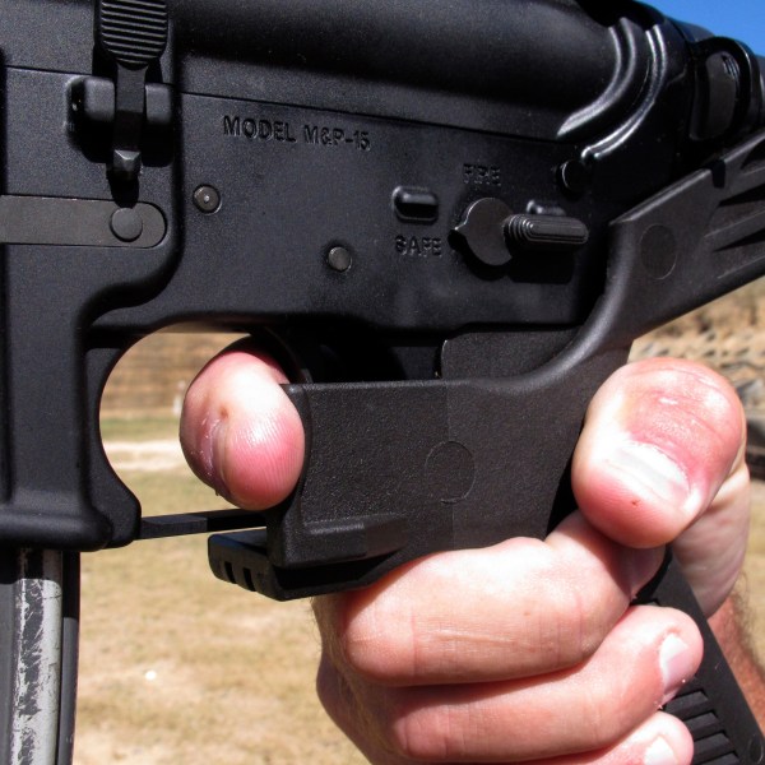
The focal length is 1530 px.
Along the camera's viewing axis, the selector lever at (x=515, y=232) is 239 millimetres out.
